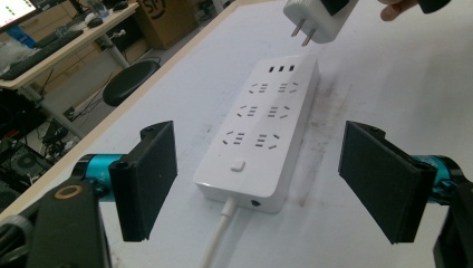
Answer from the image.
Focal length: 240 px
Which way, up or down in the image, would the power strip @ (245, 170) have to slide to end up at the charger @ (319, 16)? Format: JSON
Answer: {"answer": "up"}
Which direction, right or left, gets the charger @ (319, 16) over to the power strip @ (245, 170)? Format: JSON
Answer: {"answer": "left"}
Hey, can you tell me if the power strip @ (245, 170) is wider than 200 millimetres? Format: JSON
Answer: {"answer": false}
